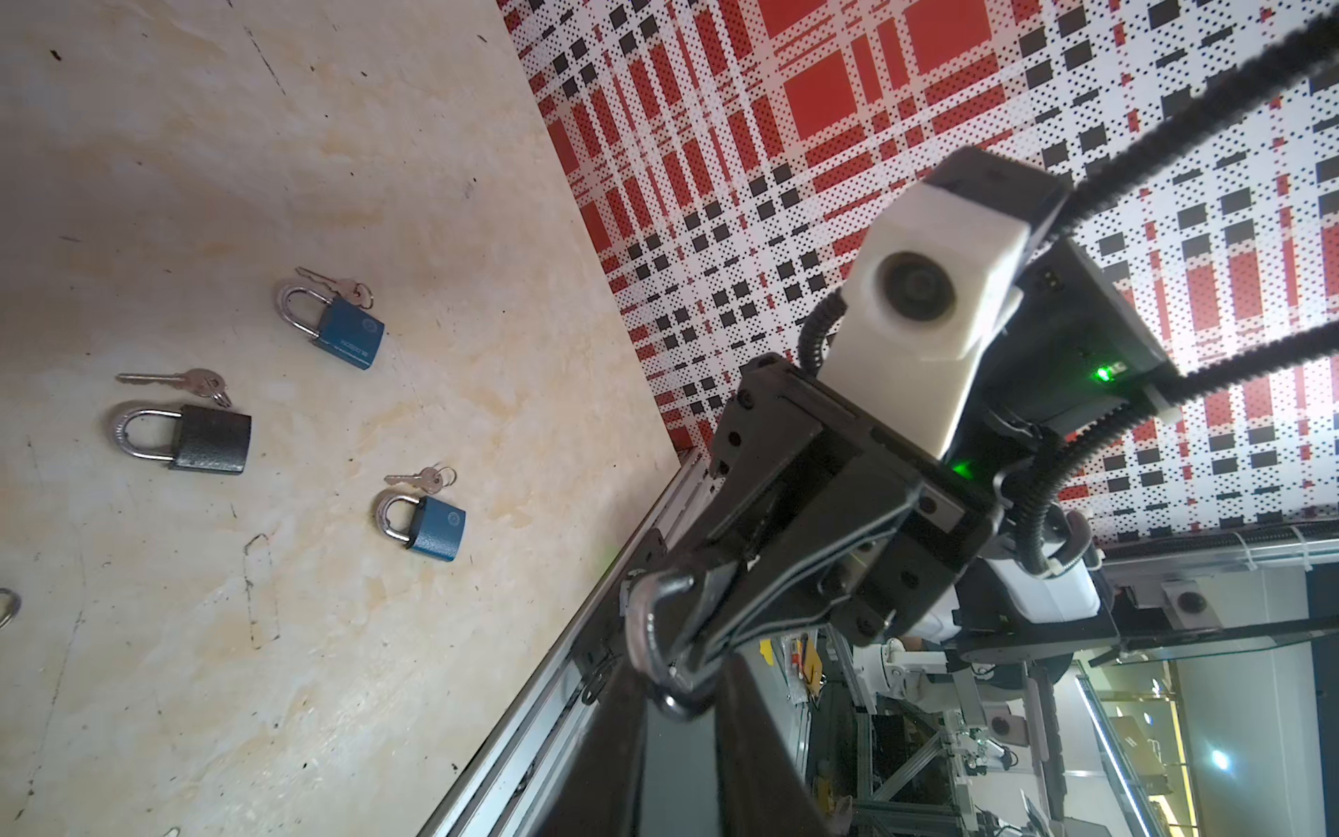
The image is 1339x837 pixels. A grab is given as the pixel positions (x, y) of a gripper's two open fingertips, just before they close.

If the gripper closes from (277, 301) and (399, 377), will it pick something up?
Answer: Yes

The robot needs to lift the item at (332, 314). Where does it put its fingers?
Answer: [[300, 310], [384, 358]]

